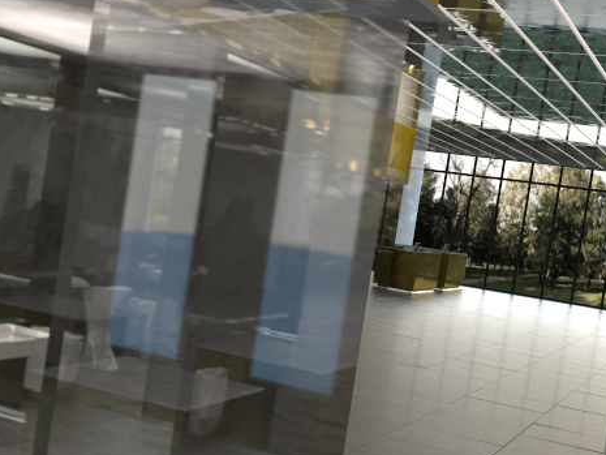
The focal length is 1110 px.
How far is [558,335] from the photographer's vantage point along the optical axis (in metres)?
33.4

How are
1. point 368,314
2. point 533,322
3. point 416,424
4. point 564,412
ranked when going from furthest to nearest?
point 533,322, point 368,314, point 564,412, point 416,424

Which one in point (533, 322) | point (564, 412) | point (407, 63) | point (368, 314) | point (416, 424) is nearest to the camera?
point (416, 424)

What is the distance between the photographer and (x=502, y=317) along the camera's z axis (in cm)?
3705

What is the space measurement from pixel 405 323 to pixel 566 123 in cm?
781

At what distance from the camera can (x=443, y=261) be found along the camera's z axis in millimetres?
47222

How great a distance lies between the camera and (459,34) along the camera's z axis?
65.2 feet

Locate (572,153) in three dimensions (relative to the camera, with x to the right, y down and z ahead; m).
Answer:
(9.63, -2.72, 43.62)

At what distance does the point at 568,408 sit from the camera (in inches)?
755

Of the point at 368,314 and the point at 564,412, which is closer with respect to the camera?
the point at 564,412

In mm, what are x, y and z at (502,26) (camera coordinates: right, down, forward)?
(3081, -3189, 18669)

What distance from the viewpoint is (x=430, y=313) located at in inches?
1342

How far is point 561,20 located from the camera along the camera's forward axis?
692 inches

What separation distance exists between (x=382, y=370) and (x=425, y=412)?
358 centimetres

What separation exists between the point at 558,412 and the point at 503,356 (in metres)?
6.93

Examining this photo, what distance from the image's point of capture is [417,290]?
143 feet

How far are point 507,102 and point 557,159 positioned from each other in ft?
64.2

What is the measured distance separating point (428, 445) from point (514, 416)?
148 inches

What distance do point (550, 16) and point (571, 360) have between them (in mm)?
11710

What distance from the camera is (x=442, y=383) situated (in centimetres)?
1952

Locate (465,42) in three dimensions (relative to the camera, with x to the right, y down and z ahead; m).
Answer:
(2.80, -3.27, 20.65)

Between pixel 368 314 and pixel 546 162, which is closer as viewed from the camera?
pixel 368 314
